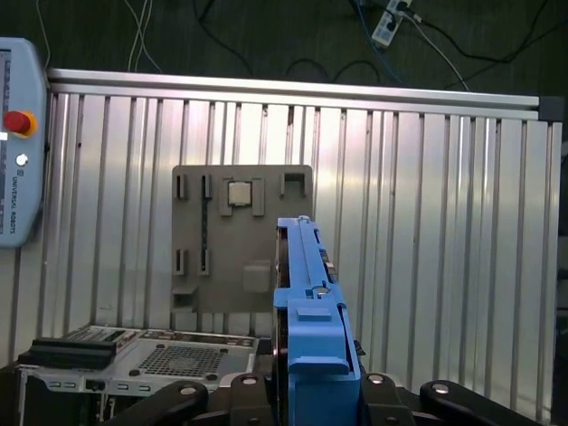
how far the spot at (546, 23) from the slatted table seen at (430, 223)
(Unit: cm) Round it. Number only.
144
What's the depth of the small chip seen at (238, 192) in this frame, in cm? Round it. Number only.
52
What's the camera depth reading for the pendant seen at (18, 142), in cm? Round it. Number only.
50
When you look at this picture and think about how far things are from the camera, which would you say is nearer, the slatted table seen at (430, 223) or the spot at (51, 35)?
slatted table seen at (430, 223)
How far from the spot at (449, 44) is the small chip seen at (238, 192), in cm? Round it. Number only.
132
